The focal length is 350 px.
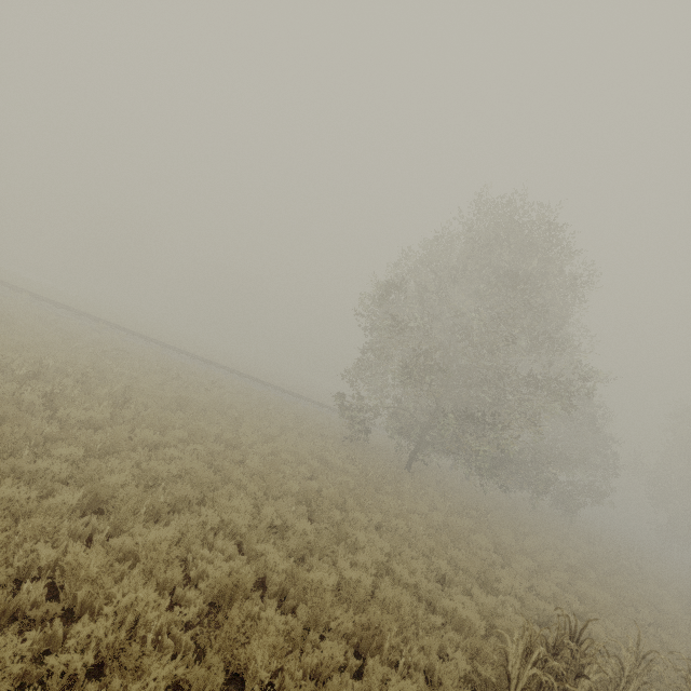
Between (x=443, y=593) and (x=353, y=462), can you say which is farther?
(x=353, y=462)

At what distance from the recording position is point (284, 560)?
729 cm

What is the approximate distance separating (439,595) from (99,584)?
777 cm

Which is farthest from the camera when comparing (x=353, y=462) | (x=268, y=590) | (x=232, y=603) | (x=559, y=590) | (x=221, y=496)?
(x=353, y=462)

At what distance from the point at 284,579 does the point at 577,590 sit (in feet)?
43.9

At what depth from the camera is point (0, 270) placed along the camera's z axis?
3316cm

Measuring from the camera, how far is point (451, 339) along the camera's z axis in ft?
73.7

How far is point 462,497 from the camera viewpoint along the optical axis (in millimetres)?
20562

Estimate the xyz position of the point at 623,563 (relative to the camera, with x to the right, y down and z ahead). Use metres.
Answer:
(18.63, 14.58, 23.16)

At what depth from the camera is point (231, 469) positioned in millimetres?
9906

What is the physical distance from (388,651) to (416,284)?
18121 millimetres

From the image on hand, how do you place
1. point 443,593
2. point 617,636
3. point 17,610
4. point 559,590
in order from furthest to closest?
point 559,590 → point 617,636 → point 443,593 → point 17,610

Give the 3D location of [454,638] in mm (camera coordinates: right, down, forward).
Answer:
(2216, 5985, 7055)

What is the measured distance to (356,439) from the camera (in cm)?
2300

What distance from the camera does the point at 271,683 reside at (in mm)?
4785

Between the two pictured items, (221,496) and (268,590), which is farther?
(221,496)

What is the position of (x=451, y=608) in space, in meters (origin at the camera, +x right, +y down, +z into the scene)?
(2.40, 5.94, 7.81)

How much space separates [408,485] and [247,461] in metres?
9.21

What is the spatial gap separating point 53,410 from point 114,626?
748 cm

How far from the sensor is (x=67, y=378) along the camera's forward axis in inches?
438

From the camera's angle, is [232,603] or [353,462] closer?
[232,603]

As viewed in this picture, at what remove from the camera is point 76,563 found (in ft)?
14.9
